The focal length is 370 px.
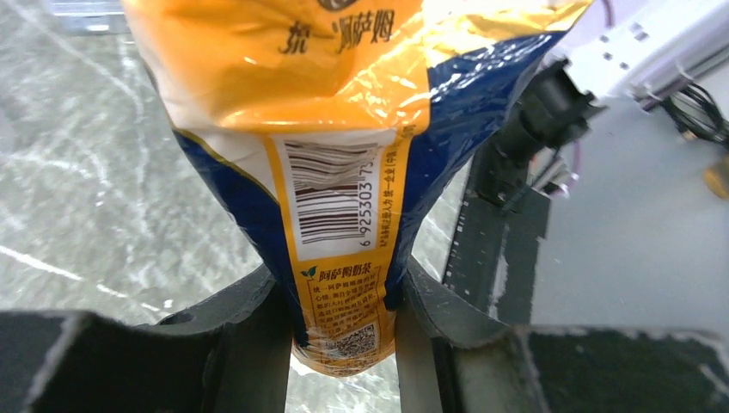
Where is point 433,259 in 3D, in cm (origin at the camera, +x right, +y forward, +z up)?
(8.3, 44.1, -6.0)

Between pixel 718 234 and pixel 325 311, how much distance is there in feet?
2.56

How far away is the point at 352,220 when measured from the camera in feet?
0.24

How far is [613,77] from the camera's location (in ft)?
1.20

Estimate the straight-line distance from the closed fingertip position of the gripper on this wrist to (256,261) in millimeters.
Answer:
259

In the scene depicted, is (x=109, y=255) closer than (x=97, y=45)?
Yes

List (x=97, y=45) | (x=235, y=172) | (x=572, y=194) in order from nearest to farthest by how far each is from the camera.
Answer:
(x=235, y=172) < (x=97, y=45) < (x=572, y=194)

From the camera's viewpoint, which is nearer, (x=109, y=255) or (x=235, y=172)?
(x=235, y=172)

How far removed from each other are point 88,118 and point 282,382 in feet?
1.36

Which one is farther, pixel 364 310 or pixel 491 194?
pixel 491 194

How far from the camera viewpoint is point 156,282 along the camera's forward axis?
1.145 feet

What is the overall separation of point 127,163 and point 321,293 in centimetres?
38.2

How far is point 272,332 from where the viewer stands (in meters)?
0.10

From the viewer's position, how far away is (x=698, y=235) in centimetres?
58.8

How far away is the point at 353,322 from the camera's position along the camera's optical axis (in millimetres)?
104

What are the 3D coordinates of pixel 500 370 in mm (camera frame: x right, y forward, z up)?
(16, 42, -18)

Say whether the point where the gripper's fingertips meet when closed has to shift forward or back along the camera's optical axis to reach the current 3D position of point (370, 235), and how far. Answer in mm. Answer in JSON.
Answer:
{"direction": "back", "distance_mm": 72}

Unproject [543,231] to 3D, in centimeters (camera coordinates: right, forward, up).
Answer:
(24.3, 49.9, -3.1)

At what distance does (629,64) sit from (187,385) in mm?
443

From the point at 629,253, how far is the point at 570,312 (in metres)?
0.16

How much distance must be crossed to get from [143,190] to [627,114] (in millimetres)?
766

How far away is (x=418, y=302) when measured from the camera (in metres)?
0.09

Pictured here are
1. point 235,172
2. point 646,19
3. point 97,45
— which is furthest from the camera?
point 97,45

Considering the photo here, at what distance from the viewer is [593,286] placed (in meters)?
0.49

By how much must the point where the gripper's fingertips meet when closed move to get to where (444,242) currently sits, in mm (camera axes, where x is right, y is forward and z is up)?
(104, 304, -23)

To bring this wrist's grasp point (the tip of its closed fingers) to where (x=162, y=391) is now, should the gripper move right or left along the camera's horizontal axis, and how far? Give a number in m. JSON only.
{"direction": "left", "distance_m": 0.021}

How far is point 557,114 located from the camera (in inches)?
16.11
